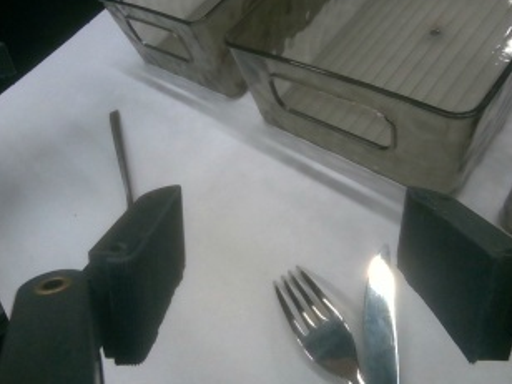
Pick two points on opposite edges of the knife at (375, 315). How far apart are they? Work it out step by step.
Actual size ≈ 1.5 cm
Edges: (364, 315), (394, 315)
Size in the image = 394 - 364 = 30 px
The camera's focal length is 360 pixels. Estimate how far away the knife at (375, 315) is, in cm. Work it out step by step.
Depth = focal length · actual size / size in the image = 360 · 1.5 / 30 = 18.0 cm
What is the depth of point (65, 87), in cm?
40.8
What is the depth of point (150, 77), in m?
0.37
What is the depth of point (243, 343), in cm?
20.1
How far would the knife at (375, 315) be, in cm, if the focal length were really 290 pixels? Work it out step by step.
Depth = focal length · actual size / size in the image = 290 · 1.5 / 30 = 14.5 cm
